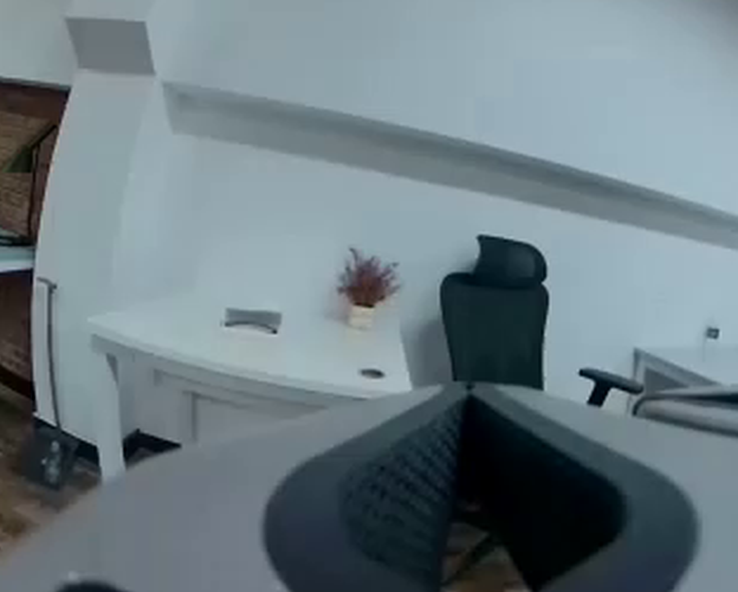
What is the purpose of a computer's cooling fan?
A cooling fan moves air through the computer to carry heat away from its components.
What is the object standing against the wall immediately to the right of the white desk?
A black office chair
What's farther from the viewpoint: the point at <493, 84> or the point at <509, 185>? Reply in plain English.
The point at <509, 185> is deeper.
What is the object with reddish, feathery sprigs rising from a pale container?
It is a potted plant, which may be artificial or dried.
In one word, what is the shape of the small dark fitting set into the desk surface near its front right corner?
Round
